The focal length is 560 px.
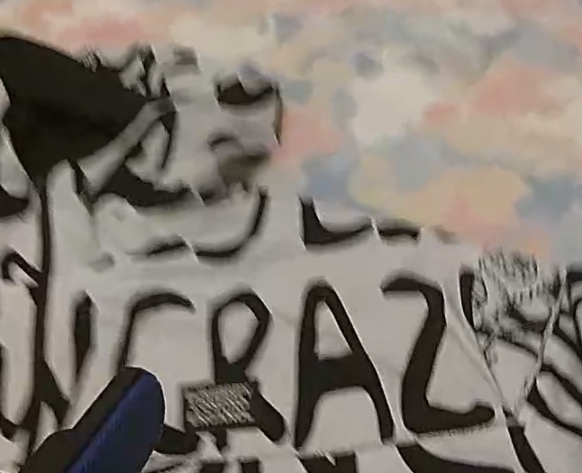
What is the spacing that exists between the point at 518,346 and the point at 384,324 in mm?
77

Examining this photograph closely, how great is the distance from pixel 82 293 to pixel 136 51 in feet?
1.04

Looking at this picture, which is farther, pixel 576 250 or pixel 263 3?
pixel 263 3

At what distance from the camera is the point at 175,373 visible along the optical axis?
11.71 inches

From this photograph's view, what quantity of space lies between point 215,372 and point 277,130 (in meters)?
0.23

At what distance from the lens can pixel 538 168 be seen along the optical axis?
0.40m

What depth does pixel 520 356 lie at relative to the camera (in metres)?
0.28

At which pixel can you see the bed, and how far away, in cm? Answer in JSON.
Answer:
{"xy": [412, 68], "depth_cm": 51.1}

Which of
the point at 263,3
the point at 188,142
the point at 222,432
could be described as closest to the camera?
the point at 222,432

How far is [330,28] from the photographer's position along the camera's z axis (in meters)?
0.58

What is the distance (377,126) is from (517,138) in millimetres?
118

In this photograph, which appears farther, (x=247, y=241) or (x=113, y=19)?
(x=113, y=19)

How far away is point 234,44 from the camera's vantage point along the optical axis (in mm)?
566

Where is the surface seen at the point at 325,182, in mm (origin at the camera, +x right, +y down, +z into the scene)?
(25, -39, 403)

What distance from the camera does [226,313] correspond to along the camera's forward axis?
0.32 meters

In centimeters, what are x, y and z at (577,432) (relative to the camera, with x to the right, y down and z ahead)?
(14.4, 10.5, 25.0)

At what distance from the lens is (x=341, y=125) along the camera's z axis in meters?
0.46

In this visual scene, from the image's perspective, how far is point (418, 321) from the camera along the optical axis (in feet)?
1.01
